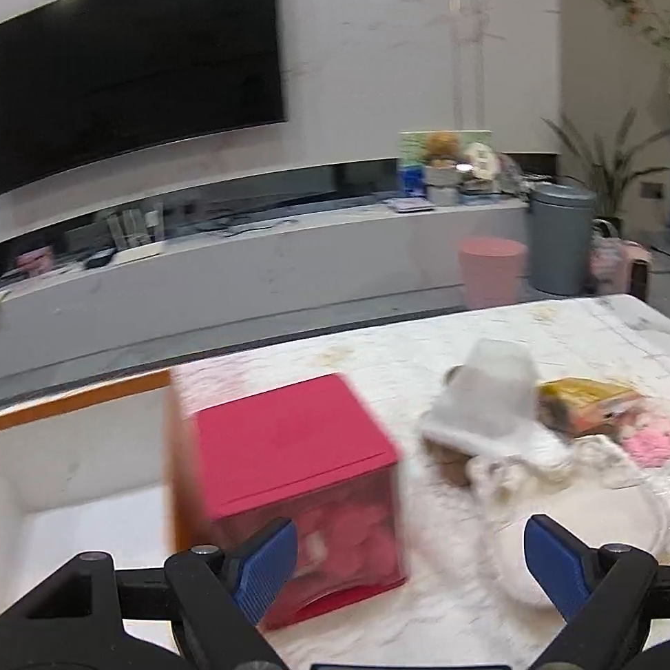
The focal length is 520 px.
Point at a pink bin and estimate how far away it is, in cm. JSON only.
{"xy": [490, 264], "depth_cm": 154.0}
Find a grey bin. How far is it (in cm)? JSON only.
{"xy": [559, 208], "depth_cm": 165.3}
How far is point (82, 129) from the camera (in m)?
1.324
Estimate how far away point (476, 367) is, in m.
0.466
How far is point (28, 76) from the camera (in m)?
1.131
